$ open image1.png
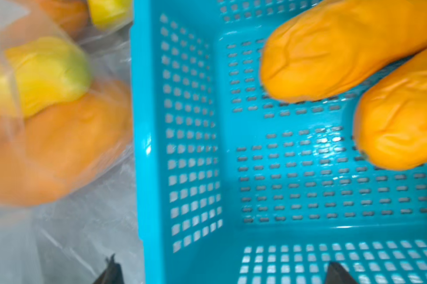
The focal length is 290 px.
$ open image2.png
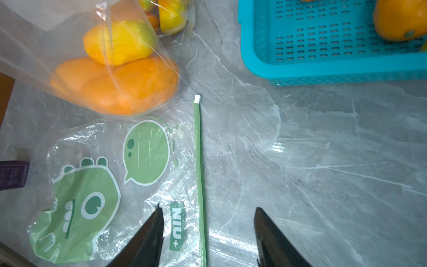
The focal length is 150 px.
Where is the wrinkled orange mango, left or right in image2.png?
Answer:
Left.
